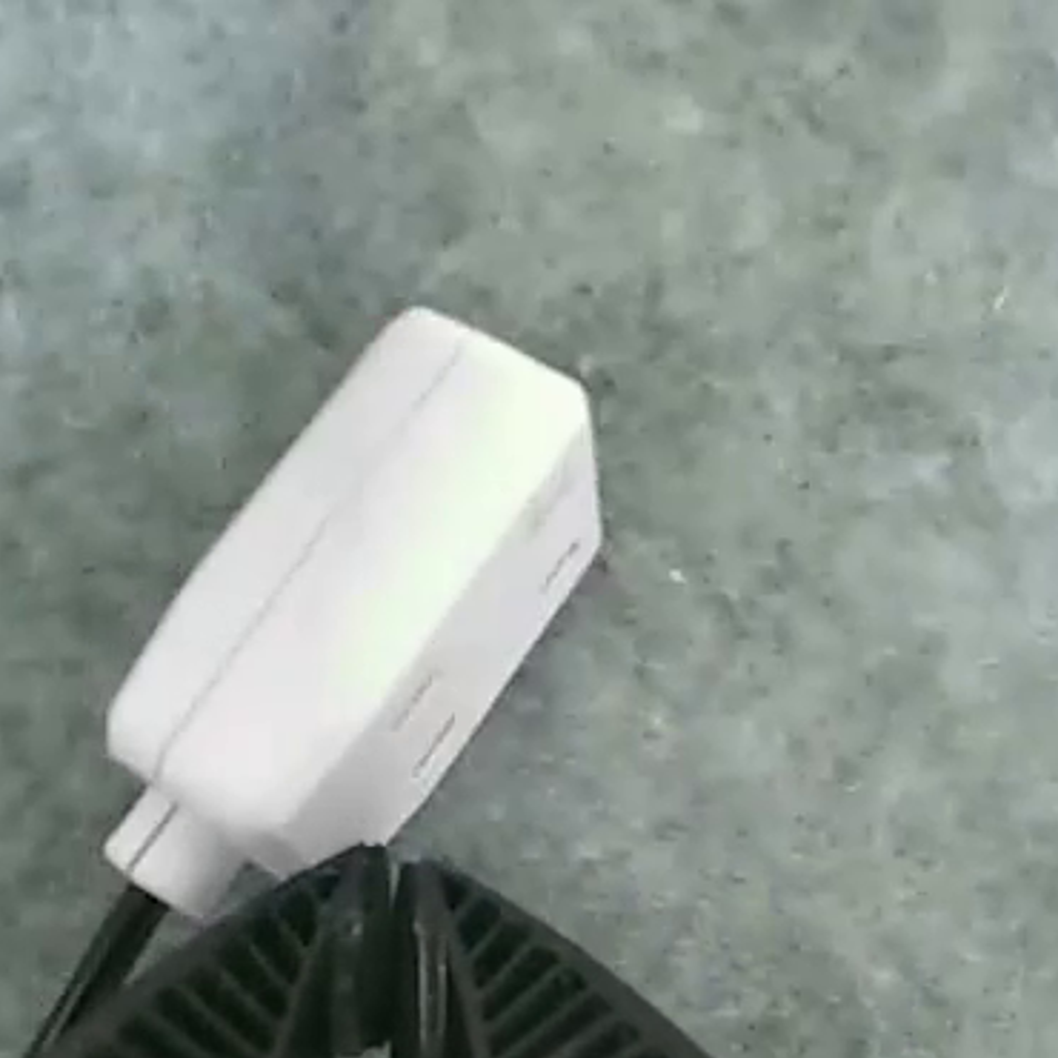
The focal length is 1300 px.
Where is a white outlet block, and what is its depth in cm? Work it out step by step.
Pixel: (356, 601)
Edge pixels: (157, 896), (542, 363)
Apparent size = √((542 - 157)² + (896 - 363)²) = 658 px
Physical size ≈ 6.4 cm
Depth = focal length × physical size / apparent size = 1300 × 6.4 / 658 = 12.6 cm
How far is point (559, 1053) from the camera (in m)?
0.100
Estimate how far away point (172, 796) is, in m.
0.122
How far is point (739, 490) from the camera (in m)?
0.151
